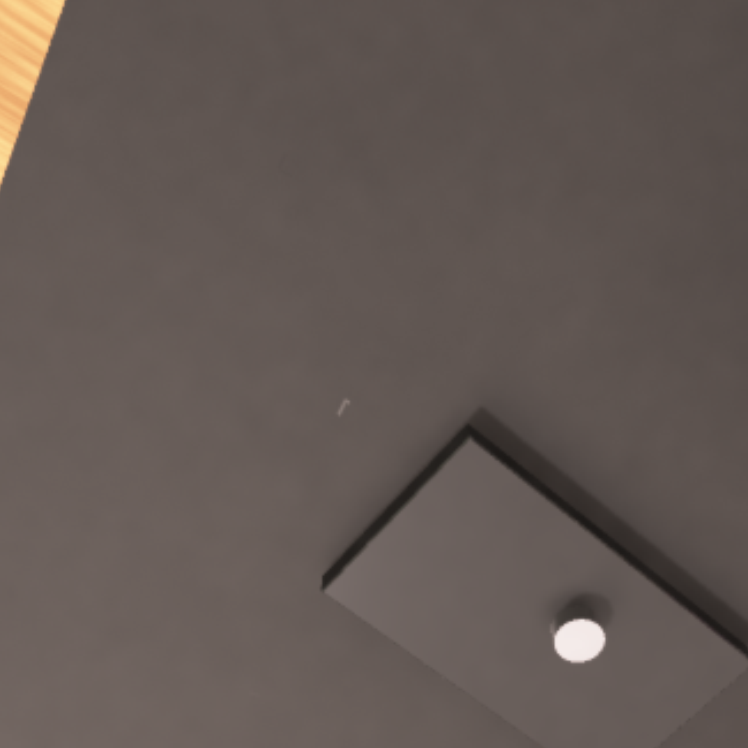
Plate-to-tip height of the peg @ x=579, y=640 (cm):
0.7cm
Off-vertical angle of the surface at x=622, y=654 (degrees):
90°
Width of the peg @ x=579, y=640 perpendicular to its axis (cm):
1.3cm
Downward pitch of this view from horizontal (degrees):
69°
